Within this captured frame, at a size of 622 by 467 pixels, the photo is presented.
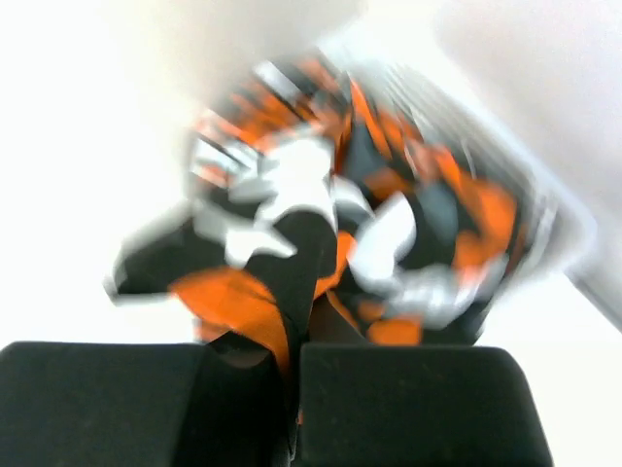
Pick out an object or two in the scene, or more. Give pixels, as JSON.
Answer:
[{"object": "cloth", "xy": [330, 244]}]

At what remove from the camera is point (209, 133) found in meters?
0.456

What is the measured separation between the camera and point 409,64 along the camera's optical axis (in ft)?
1.447

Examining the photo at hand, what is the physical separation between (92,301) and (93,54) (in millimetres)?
391

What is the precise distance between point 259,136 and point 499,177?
0.878ft

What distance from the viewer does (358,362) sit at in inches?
1.30

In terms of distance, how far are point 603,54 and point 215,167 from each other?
0.374 m

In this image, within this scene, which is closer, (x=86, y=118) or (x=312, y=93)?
(x=86, y=118)

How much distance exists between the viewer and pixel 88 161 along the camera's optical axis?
0.399 metres

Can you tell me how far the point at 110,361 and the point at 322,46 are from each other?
1.595 ft

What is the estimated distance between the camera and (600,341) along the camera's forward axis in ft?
1.283

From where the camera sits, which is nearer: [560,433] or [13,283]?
[560,433]

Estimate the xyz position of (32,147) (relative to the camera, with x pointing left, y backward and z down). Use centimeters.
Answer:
(26.9, -35.4, -7.8)

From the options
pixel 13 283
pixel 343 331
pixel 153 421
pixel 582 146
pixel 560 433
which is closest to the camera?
pixel 153 421

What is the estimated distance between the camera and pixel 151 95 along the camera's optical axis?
0.381 metres

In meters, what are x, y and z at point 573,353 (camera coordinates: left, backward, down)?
(-0.265, -0.393, 0.128)

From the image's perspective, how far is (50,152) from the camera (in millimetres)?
366

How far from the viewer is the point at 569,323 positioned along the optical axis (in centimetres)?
40.3
